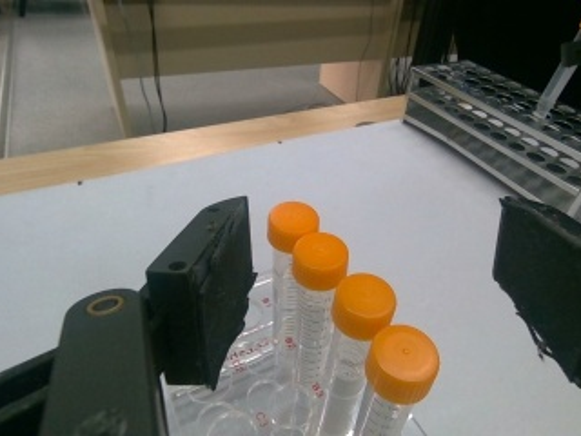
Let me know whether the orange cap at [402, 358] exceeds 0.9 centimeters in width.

yes

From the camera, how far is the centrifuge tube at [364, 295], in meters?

approx. 0.131 meters

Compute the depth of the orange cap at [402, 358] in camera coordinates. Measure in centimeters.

approx. 11.4 centimeters

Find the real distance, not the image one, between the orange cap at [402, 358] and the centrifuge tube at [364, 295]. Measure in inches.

approx. 1.0 inches

